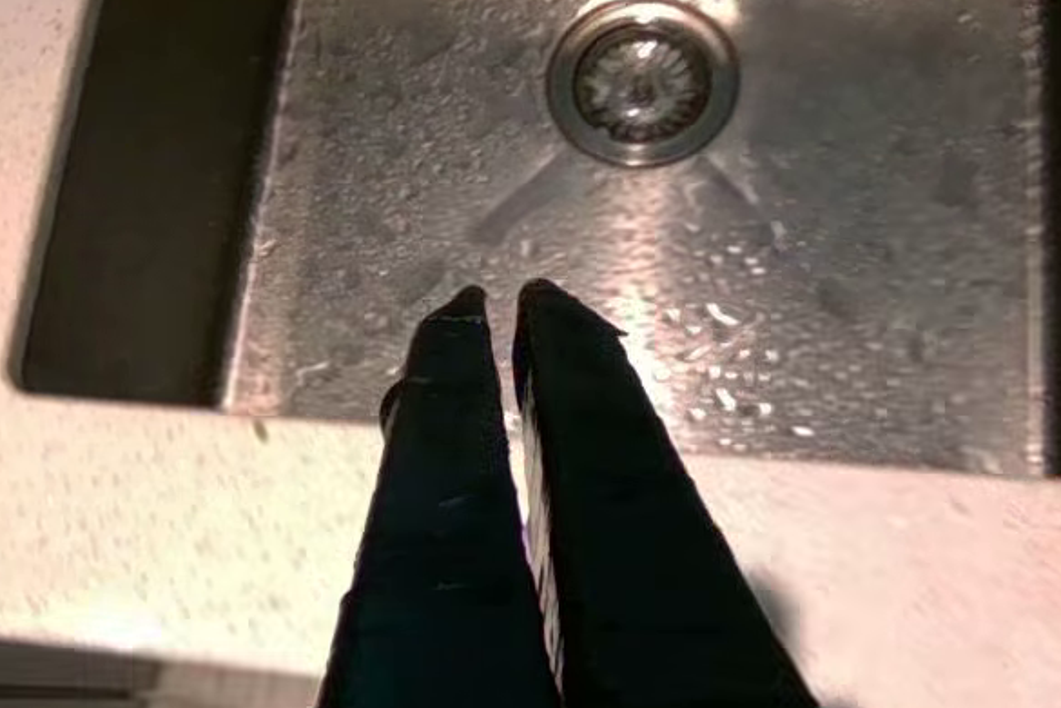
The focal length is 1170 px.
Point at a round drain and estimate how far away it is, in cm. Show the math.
Position in the image: (644, 60)
Edges: (546, 83), (735, 83)
Size in the image = 735 - 546 = 189 px
Actual size ≈ 11.3 cm
Depth = focal length · actual size / size in the image = 1170 · 11.3 / 189 = 70.0 cm
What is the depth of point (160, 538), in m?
0.449
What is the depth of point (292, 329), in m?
0.706
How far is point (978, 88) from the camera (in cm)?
65.9
